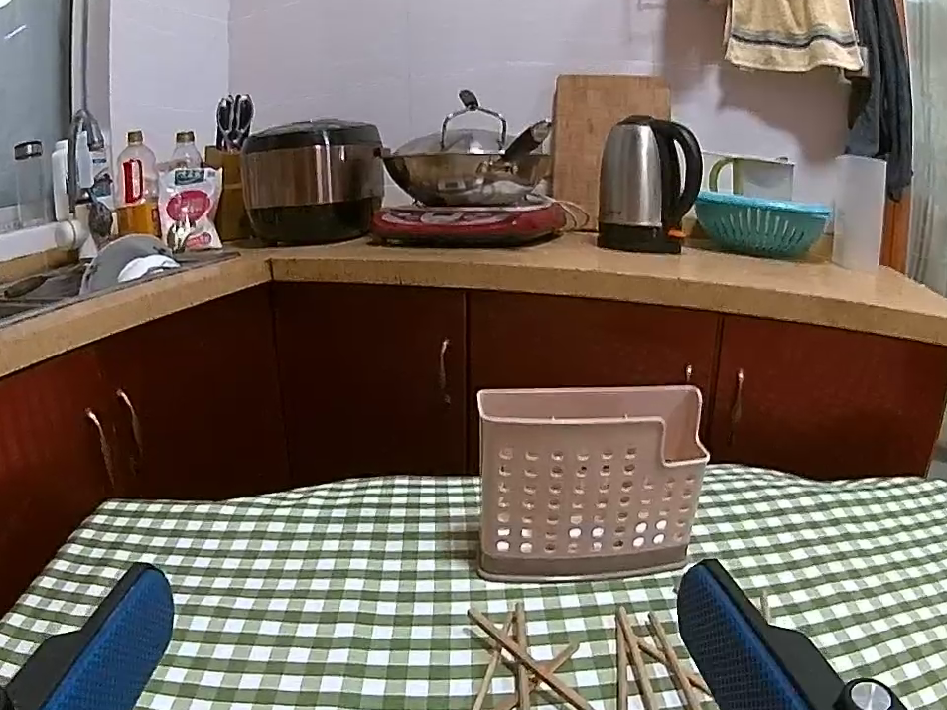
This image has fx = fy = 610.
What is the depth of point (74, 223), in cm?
108.0
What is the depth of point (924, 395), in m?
0.64
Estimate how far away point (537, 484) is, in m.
0.45
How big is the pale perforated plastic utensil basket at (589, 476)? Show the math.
Real span ≈ 15.5 cm
Edge pixels: (591, 389), (594, 577)
Span in pixels = √((594 - 591)² + (577 - 389)²) = 188 px
